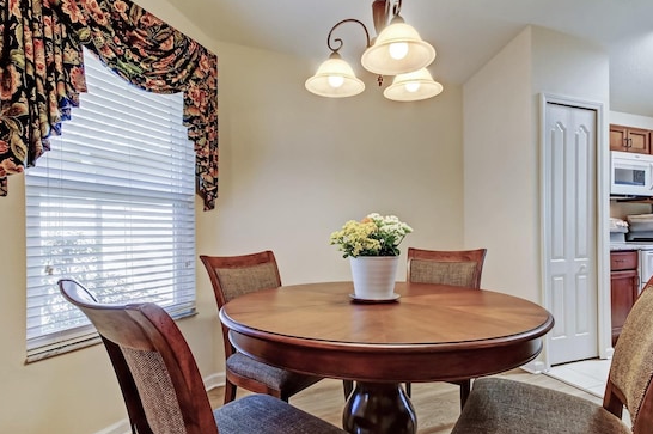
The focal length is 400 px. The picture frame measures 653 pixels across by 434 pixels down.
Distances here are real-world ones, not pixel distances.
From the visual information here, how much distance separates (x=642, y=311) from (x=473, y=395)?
58cm

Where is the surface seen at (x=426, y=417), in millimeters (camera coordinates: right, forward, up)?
(563, 2216, -1131)

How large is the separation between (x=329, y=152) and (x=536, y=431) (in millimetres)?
2403

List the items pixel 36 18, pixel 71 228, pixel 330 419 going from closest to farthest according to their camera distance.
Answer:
pixel 36 18 → pixel 71 228 → pixel 330 419

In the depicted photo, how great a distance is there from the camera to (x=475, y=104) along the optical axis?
3517 millimetres

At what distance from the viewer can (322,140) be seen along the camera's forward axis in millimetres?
3127

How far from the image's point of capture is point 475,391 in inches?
53.7

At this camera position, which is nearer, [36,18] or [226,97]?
[36,18]

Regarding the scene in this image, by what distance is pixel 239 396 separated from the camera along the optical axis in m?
2.57

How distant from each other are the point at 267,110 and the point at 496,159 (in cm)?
188

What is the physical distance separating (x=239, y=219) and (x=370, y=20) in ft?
5.38

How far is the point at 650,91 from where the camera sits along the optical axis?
3949mm

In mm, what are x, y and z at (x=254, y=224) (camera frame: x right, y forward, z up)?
(-522, 2902, -53)

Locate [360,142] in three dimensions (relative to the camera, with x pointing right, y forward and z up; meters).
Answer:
(0.28, 3.27, 0.60)

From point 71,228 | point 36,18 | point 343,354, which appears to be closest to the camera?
point 343,354

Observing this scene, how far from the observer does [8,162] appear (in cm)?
150

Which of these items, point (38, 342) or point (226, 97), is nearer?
point (38, 342)

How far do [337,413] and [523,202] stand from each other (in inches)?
78.8

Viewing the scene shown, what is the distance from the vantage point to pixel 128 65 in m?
2.01

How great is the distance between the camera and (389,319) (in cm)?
124

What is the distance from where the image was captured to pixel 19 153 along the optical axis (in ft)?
4.96

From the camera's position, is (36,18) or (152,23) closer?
(36,18)

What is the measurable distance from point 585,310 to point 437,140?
1.82 m
